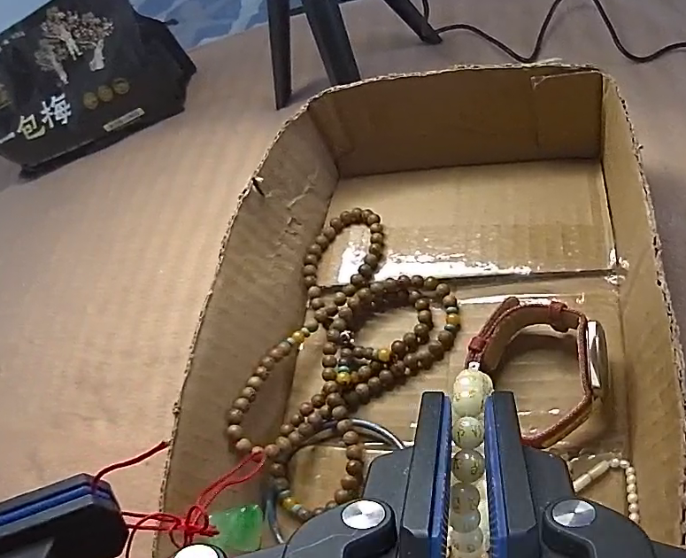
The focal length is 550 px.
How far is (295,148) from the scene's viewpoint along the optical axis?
0.937ft

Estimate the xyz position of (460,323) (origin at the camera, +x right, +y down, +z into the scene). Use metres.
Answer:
(0.054, 0.021, 0.245)

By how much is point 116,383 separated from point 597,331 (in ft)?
0.91

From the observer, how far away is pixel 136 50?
1.370 ft

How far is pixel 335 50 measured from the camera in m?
0.30

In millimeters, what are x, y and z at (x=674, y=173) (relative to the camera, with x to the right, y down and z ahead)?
(176, -58, 249)

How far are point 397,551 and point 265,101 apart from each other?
39.9cm

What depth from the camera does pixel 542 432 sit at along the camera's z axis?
0.663ft

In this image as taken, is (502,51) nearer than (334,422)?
No

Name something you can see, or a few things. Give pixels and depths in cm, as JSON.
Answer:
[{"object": "open brown cardboard box", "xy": [632, 177], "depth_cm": 19.4}, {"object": "brown leather-strap watch", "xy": [550, 358], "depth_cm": 21.8}, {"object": "small green pendant", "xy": [237, 522], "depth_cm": 21.2}]

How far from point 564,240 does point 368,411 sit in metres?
0.12

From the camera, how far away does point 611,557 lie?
0.206 feet

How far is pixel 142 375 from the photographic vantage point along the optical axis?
31.3 centimetres

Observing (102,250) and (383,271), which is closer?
(383,271)

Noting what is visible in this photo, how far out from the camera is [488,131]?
275mm

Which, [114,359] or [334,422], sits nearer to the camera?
[334,422]

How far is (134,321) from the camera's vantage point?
13.42 inches

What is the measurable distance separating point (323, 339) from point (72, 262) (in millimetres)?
260
